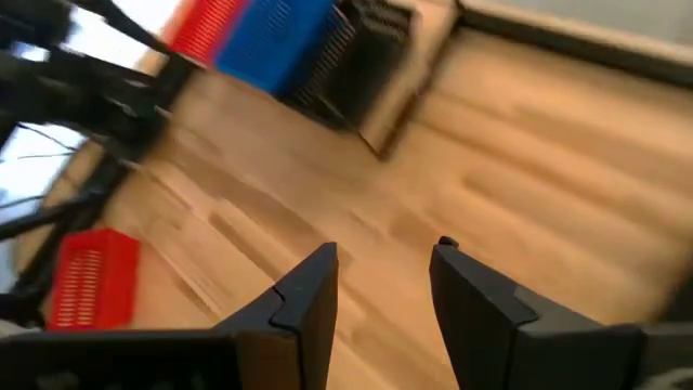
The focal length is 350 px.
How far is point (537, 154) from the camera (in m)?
0.382
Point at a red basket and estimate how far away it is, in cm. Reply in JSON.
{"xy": [94, 281], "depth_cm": 52.8}
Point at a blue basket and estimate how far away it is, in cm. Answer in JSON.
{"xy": [279, 28], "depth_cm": 44.0}
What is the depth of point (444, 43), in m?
0.434
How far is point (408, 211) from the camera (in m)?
0.417
